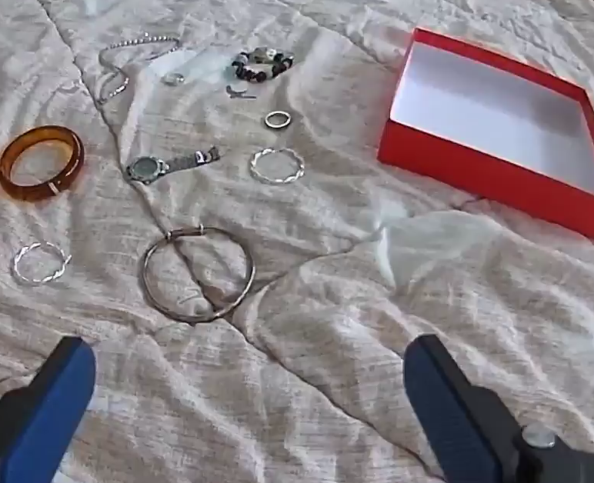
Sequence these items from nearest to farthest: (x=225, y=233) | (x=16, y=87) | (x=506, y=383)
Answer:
(x=506, y=383)
(x=225, y=233)
(x=16, y=87)

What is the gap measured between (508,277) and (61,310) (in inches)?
10.76

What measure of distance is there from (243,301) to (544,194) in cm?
23.1

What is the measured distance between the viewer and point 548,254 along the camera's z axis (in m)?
0.28

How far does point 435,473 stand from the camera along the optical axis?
198 mm

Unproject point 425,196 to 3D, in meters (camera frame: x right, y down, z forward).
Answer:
(0.091, -0.031, 0.325)

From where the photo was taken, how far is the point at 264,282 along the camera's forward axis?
0.28 metres

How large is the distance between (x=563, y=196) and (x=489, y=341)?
13.9cm

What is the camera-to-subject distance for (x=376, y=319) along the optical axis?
0.837 ft

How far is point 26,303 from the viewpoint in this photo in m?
0.24

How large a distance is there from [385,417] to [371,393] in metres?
0.01

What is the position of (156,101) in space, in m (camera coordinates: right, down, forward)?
(-0.121, -0.121, 0.383)

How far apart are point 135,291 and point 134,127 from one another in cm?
15.7

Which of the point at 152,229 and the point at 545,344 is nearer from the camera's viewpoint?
the point at 545,344

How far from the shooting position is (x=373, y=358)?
23.0 centimetres

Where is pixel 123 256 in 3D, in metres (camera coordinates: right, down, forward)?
(-0.110, 0.010, 0.287)

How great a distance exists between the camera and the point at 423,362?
0.10 meters

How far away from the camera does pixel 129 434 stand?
7.92 inches

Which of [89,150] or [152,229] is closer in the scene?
[152,229]

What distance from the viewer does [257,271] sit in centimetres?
28.5

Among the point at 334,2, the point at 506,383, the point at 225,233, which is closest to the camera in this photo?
the point at 506,383

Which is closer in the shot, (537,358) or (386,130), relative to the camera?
(537,358)

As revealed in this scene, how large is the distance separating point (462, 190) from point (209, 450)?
0.26 metres
